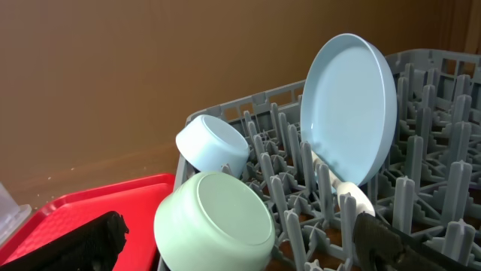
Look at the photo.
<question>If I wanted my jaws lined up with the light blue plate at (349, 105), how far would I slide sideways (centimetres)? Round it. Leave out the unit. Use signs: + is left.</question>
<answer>-13</answer>
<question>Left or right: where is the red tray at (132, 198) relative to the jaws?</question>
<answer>left</answer>
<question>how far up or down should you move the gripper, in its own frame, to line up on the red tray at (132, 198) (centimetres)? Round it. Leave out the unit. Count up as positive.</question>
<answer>-23</answer>
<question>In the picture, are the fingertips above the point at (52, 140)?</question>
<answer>nope</answer>
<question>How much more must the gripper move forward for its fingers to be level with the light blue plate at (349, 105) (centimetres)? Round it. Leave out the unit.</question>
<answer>21</answer>
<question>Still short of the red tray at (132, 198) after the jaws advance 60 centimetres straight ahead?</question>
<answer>nope</answer>
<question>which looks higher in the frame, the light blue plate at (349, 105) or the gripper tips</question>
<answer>the light blue plate at (349, 105)</answer>
